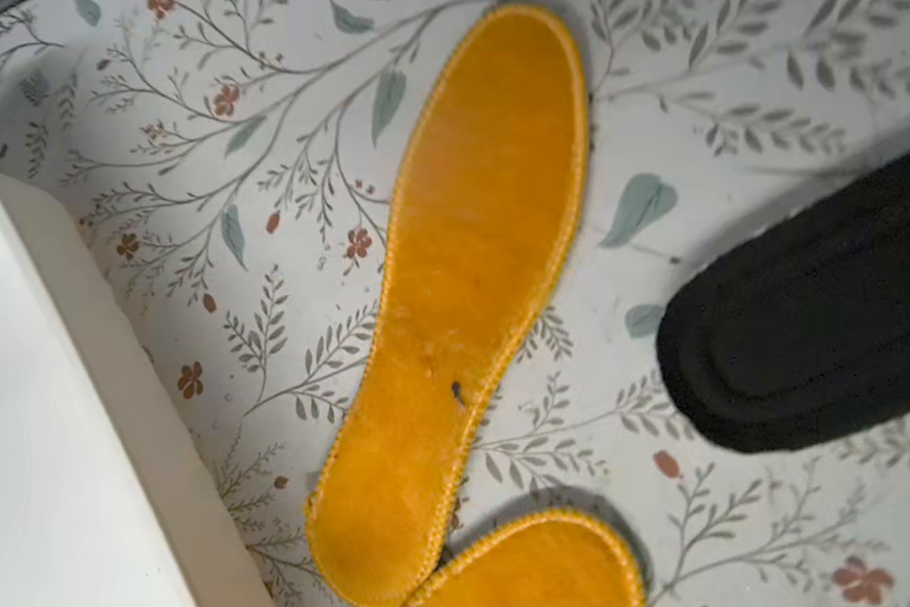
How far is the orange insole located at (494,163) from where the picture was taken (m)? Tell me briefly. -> The camera sees the orange insole located at (494,163) at a depth of 0.282 metres.
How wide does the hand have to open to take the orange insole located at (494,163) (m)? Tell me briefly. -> The real width of the orange insole located at (494,163) is roughly 0.064 metres.
